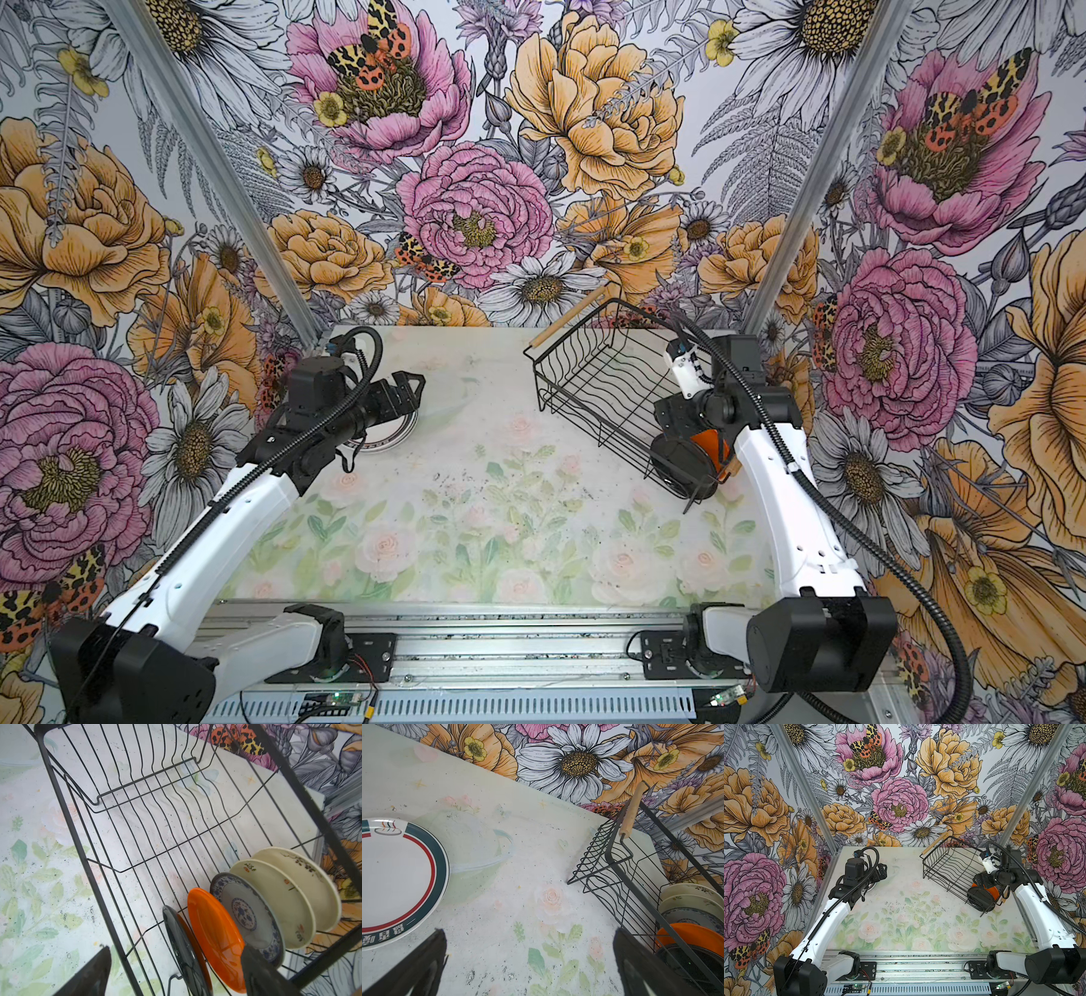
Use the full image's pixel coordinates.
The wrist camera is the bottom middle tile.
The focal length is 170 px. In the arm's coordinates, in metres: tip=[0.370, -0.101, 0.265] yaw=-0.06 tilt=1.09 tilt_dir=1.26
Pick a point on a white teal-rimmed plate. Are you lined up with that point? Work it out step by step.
White teal-rimmed plate: at (371, 880)
Going straight down, the gripper lands at: (463, 954)
Offset right in the picture ~ -0.150 m
Offset up in the picture ~ 0.083 m
Picture right, in the arm's axes = (cos(yaw), sin(yaw)) = (cos(-0.06), sin(-0.06)) = (0.998, -0.060)
Picture up, in the arm's axes = (-sin(yaw), cos(yaw)) = (0.060, 0.998)
Move = offset right * picture right + offset up * picture up = -0.150 * (0.998, -0.060) + 0.083 * (0.060, 0.998) = (-0.145, 0.092) m
Goal = tip + move = (0.370, -0.101) + (-0.145, 0.092) = (0.225, -0.009) m
Distance to move = sqrt((-0.145)**2 + 0.092**2) = 0.172 m
Lined up (within 0.02 m)? 0.172 >= 0.02, so no
